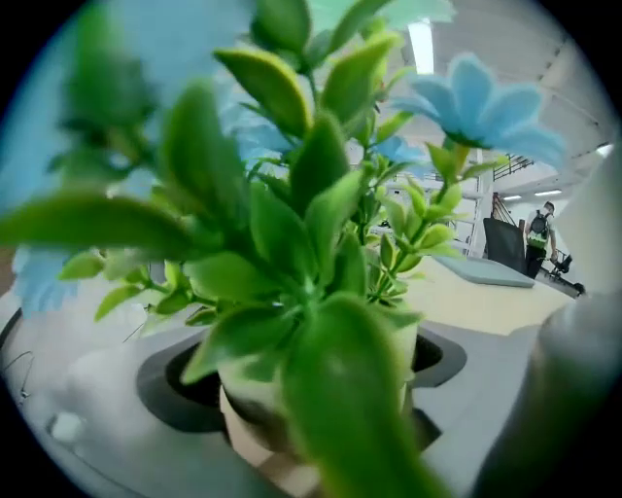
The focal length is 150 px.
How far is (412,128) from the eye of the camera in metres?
2.020
